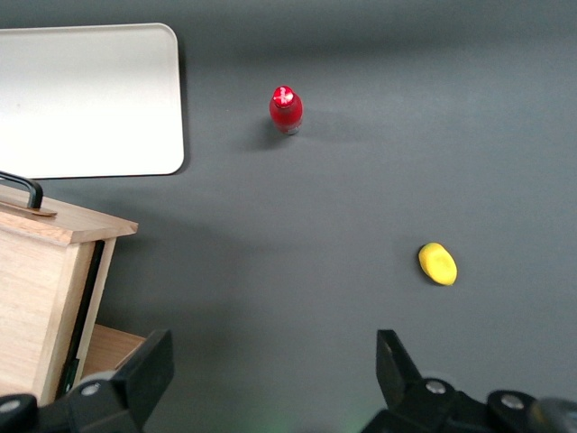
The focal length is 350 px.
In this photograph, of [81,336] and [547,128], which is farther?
[547,128]

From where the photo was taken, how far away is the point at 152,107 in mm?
649

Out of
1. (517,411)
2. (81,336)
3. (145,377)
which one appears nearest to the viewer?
(517,411)

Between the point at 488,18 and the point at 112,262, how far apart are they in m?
0.849

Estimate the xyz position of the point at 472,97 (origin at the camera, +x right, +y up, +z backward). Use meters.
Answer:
(0.338, 0.223, -0.646)

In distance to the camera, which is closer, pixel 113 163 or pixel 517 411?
pixel 517 411

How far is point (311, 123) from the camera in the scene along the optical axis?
652 mm

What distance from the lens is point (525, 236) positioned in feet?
2.197

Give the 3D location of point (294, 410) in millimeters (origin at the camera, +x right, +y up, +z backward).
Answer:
(4, -396, -705)

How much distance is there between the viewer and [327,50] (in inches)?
25.17

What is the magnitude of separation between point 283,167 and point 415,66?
0.308m

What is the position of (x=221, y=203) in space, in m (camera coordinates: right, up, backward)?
(-0.136, 0.026, -0.667)

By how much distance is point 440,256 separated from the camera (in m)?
0.630

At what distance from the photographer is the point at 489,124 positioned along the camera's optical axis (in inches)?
25.61

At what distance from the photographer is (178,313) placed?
27.05 inches

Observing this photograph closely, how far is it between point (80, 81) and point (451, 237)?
0.764 m

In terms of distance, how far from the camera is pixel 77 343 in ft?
1.460

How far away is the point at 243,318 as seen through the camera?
2.255ft

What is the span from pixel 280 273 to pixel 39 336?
0.389 m

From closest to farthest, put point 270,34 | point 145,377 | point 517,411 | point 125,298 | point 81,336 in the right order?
point 517,411 < point 145,377 < point 81,336 < point 270,34 < point 125,298

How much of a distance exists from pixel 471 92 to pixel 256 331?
61.6 centimetres

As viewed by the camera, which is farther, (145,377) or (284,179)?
(284,179)

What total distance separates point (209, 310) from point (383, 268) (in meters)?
0.352
